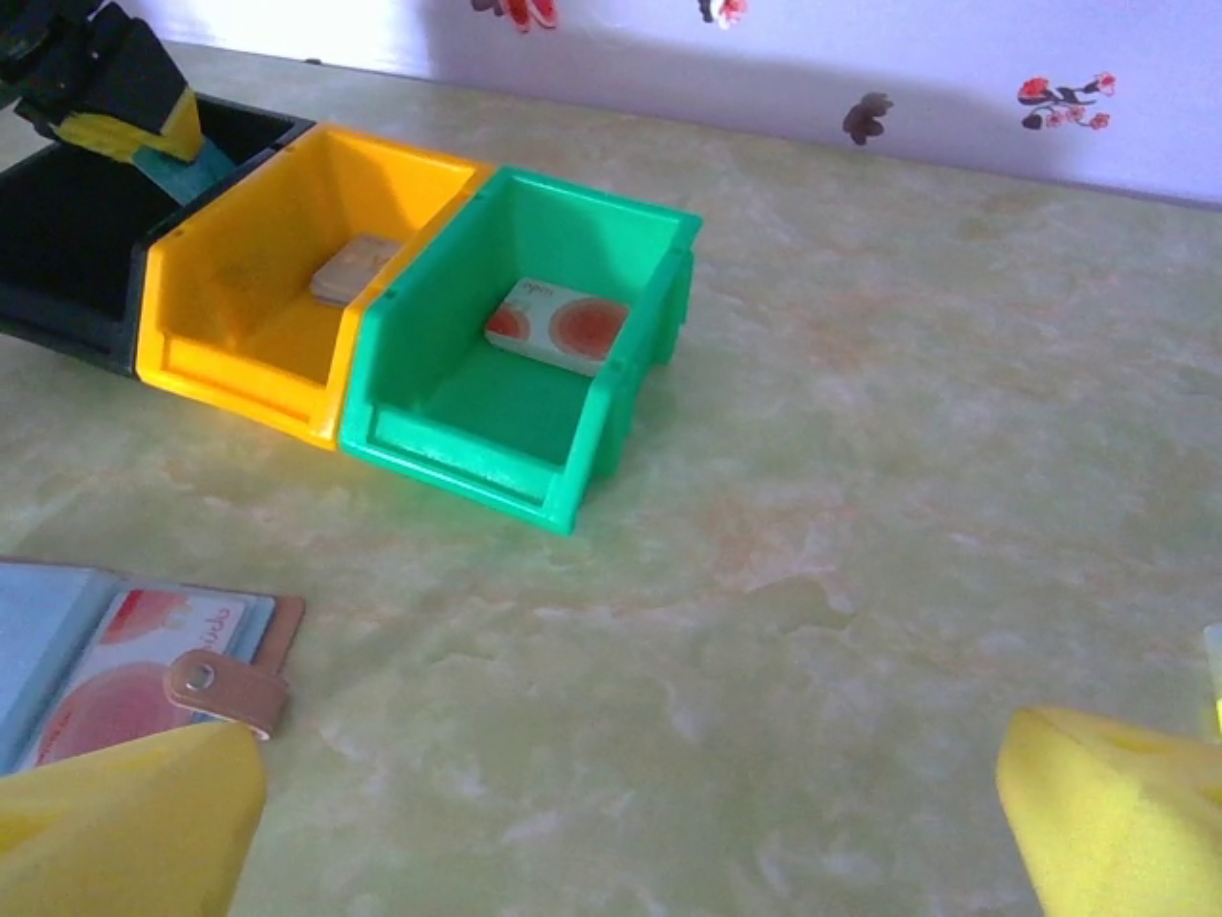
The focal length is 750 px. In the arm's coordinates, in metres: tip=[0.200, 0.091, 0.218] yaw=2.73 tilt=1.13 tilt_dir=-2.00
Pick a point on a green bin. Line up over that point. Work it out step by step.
Green bin: pixel (449, 449)
Spot straight below the gripper: below the picture
Gap right in the picture ~ -0.074 m
Gap up in the picture ~ 0.190 m
Picture right, in the arm's axes = (cos(yaw), sin(yaw)) = (cos(2.73), sin(2.73)) = (-0.916, 0.400)
Picture up, in the arm's axes = (-sin(yaw), cos(yaw)) = (-0.400, -0.916)
Move = gap right * picture right + gap up * picture up = -0.074 * (-0.916, 0.400) + 0.190 * (-0.400, -0.916) = (-0.008, -0.204) m
New position = tip + move = (0.200, 0.091) + (-0.008, -0.204) = (0.192, -0.113) m
Distance to move = sqrt((-0.008)**2 + (-0.204)**2) = 0.204 m
Lined up already (within 0.02 m)? 0.204 >= 0.02, so no
